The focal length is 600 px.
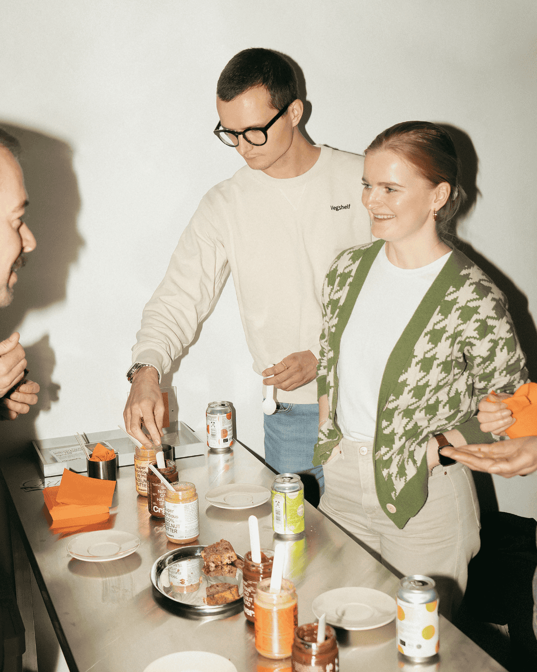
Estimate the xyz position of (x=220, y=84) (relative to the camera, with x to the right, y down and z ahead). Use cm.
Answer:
(-16, -83, 198)

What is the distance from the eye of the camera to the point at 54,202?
233 centimetres

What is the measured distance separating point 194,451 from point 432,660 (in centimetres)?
128

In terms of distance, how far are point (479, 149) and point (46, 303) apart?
7.16 feet

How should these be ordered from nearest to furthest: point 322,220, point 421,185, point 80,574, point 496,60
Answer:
point 80,574 → point 421,185 → point 322,220 → point 496,60

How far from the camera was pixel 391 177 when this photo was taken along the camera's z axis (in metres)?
1.65

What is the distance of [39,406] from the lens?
7.89 ft

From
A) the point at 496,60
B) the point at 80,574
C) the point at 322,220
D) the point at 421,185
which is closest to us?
the point at 80,574

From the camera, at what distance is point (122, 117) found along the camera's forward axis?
2.37m

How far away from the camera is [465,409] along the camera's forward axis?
1.68m

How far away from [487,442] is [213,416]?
0.95 meters

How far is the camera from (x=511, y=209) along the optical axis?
3102 mm

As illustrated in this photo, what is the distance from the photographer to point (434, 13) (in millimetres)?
2781

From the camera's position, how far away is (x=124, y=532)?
1544 mm

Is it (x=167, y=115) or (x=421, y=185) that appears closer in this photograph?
(x=421, y=185)

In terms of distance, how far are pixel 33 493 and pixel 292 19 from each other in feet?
6.96

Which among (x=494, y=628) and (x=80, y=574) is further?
(x=494, y=628)

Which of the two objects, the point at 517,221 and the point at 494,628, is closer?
the point at 494,628

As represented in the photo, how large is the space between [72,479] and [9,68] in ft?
4.92

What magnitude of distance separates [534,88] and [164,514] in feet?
9.15

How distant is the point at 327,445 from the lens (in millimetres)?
1775

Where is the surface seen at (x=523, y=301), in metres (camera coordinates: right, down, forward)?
(1.36, -0.18, 3.20)

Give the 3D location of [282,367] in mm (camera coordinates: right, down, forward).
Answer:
(49, 109, 2070)
